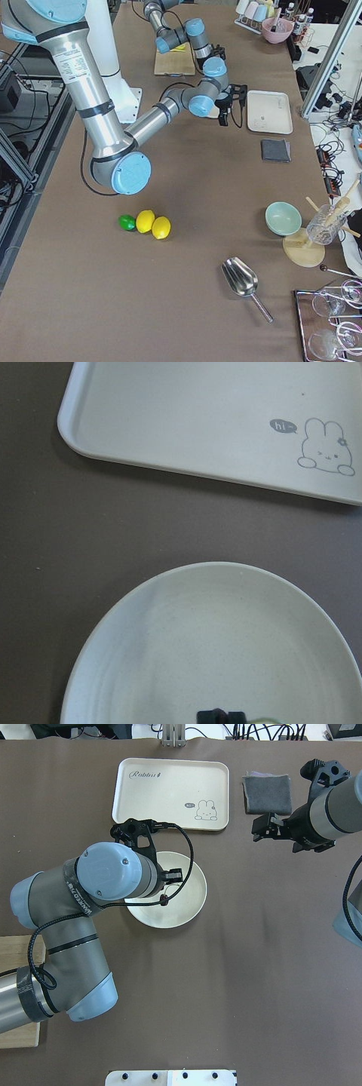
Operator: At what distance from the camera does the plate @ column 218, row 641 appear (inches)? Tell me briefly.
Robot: It's roughly 10.2 in from the lens.
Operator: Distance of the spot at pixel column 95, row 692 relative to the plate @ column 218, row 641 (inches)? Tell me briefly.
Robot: It comes to 3.6 in.
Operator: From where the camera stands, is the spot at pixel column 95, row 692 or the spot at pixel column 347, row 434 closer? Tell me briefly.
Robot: The spot at pixel column 95, row 692 is closer.
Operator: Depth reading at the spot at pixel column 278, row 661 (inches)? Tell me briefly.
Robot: 10.2 in or so.
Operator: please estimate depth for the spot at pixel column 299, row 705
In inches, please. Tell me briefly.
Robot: 9.9 in from the camera.
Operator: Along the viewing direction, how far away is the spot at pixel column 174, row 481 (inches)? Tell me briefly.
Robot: It's roughly 12.0 in from the lens.
